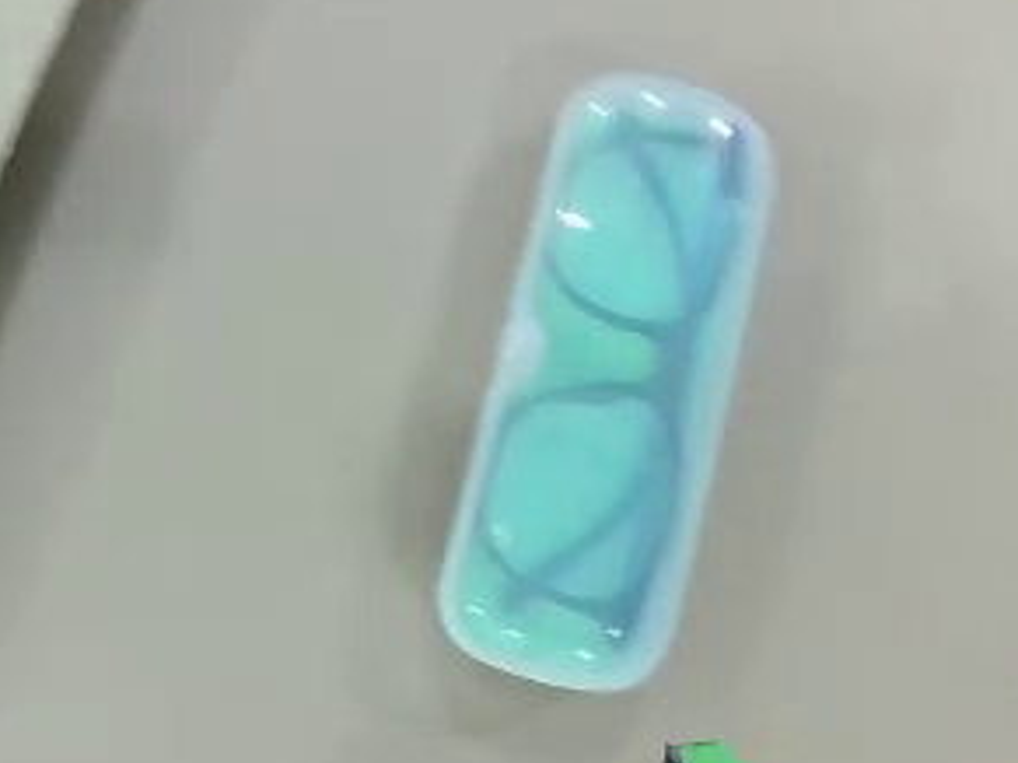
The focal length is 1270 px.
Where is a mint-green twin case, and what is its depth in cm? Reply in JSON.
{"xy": [578, 526], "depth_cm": 31.2}
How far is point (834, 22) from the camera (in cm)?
35.3
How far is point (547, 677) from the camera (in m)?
0.31
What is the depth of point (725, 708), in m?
0.33
